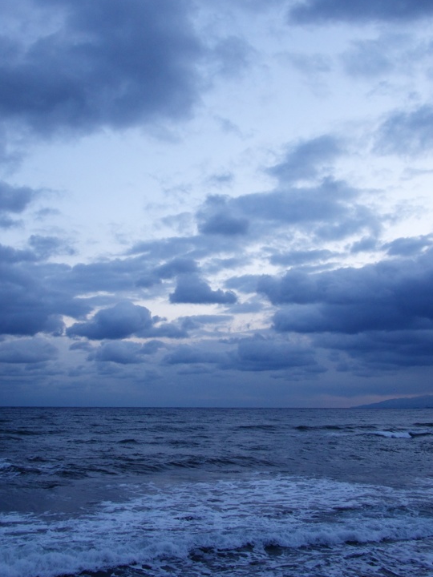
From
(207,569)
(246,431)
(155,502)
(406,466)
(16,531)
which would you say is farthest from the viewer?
(246,431)

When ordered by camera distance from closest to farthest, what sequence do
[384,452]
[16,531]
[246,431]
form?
[16,531]
[384,452]
[246,431]

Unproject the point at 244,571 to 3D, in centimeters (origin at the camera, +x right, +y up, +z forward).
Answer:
(62, -648, 1127)

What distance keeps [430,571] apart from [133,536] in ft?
24.3

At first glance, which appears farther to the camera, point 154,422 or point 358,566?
point 154,422

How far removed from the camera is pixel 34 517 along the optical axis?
15079 mm

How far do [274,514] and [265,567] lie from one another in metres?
4.64

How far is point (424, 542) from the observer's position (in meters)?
14.0

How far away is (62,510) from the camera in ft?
52.4

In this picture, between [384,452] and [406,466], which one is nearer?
[406,466]

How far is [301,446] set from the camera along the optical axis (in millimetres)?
38920

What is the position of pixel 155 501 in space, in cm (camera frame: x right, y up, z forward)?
(-229, -782, 1774)

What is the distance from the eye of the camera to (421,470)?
91.5 feet

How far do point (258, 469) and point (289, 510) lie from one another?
9.50 metres

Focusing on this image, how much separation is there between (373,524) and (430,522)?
1.93 metres

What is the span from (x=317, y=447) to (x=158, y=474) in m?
18.7

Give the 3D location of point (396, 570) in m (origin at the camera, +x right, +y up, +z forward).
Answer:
(4.12, -6.51, 11.58)

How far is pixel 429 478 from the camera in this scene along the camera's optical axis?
24.9m

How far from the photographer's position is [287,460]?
30.1 meters

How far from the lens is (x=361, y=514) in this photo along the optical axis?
16.4m

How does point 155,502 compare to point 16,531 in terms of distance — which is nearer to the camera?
point 16,531

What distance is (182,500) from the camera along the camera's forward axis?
59.2 feet

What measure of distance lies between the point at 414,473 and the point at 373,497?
8.60m
